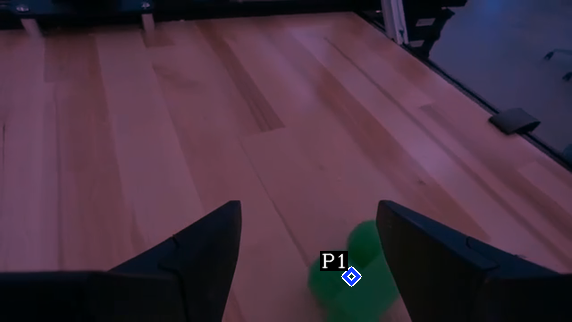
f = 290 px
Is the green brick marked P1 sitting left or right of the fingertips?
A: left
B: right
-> B
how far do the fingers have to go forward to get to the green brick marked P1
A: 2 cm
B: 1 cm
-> A
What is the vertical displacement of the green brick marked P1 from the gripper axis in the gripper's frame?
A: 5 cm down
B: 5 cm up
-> A
